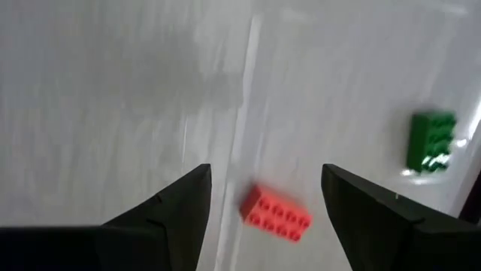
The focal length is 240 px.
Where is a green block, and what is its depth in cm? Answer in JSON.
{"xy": [431, 141], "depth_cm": 24.2}
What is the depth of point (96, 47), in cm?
17.0
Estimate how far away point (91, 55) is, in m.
0.17
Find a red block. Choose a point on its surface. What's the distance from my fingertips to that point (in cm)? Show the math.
Where the fingertips would meet: at (264, 177), depth ≈ 10.9 cm
Red block: at (276, 213), depth ≈ 22.5 cm
Ahead = object depth - fingertip depth = 22.5 - 10.9 = 11.6 cm
Right of the fingertips ≈ 2.2 cm
Down from the fingertips ≈ 5.3 cm
Total distance = √(ahead² + right² + down²) = √(11.6² + 2.2² + 5.3²) = 12.9 cm
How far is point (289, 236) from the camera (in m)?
0.24
